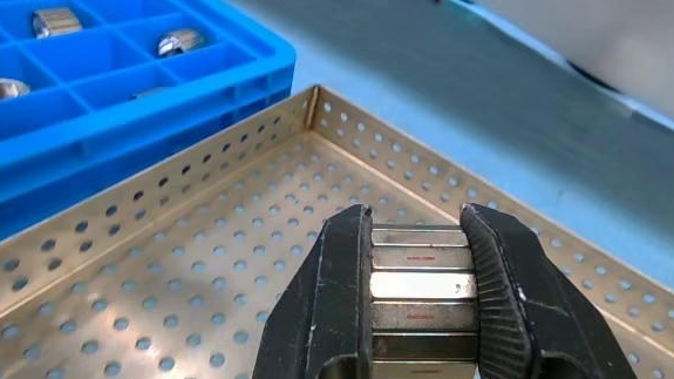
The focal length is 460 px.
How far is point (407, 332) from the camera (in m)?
0.08
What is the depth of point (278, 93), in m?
0.30
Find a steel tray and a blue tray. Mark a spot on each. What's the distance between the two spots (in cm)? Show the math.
Steel tray: at (136, 298), depth ≈ 21.1 cm
Blue tray: at (70, 139), depth ≈ 19.9 cm
Gap in the image plane ≈ 7.6 cm
Depth gap = 21.1 − 19.9 = 1.2 cm
Straight-line distance = √(gap in the image plane² + depth gap²) = √(7.6² + 1.2²) = 7.7 cm
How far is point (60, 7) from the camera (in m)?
0.31
